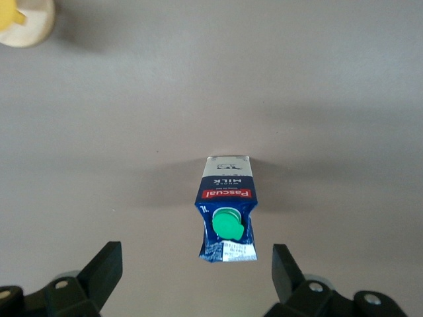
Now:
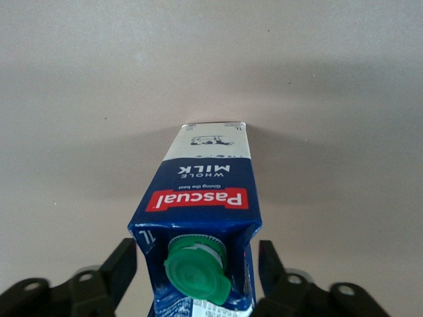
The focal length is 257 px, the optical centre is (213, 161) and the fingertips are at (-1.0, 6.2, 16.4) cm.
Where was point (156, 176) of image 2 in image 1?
[201, 184]
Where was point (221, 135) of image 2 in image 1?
[234, 163]
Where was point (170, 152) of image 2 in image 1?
[205, 172]
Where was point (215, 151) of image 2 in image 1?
[232, 172]
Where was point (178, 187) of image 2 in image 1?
[215, 188]
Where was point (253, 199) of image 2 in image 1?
[253, 193]
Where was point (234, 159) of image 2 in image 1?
[243, 176]
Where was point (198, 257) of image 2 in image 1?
[228, 217]
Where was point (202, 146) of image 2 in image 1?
[224, 169]
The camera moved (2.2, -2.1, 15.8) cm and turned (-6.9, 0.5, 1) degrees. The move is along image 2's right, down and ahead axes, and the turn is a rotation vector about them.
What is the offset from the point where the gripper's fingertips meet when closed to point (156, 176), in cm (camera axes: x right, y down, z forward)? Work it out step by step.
Match in image 1: (201, 184)
Lens distortion: small
Corrected for the turn = (201, 184) rotated by (6.9, -0.5, -1) degrees = (199, 153)
Shift in x = 199 - 156 = 43 px
Pixels from centre = 199 - 213 = -14 px
Depth = (focal length * move right - pixels from centre * move ahead) / shift = (257 * 2.2 - (-14) * 15.8) / 43 = (565.4 - (-221.2)) / 43 = 786.6 / 43 = 18.3 cm
Right of the camera = (x - centre x) * depth / focal length = (156 - 213) * 18.3 / 257 = -4.1 cm
Down from the camera = (y - centre y) * depth / focal length = (176 - 161) * 18.3 / 257 = 1.1 cm
Offset = (right, down, depth) - fingertips = (-4.1, 1.1, 18.3) - (-1.0, 6.2, 16.4) = (-3.1, -5.1, 1.9) cm
Between the fingers? no
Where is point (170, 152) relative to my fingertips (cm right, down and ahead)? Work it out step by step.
Match in image 1: (205, 172)
Lens distortion: small
Corrected for the turn = (205, 172) rotated by (6.9, -0.5, -1) degrees = (203, 141)
Shift in x = 203 - 170 = 33 px
Pixels from centre = 203 - 213 = -10 px
Depth = (focal length * move right - pixels from centre * move ahead) / shift = (257 * 2.2 - (-10) * 15.8) / 33 = (565.4 - (-158)) / 33 = 723.4 / 33 = 21.9 cm
Right of the camera = (x - centre x) * depth / focal length = (170 - 213) * 21.9 / 257 = -3.7 cm
Down from the camera = (y - centre y) * depth / focal length = (152 - 161) * 21.9 / 257 = -0.8 cm
Offset = (right, down, depth) - fingertips = (-3.7, -0.8, 21.9) - (-1.0, 6.2, 16.4) = (-2.7, -7.0, 5.5) cm
Between the fingers? no
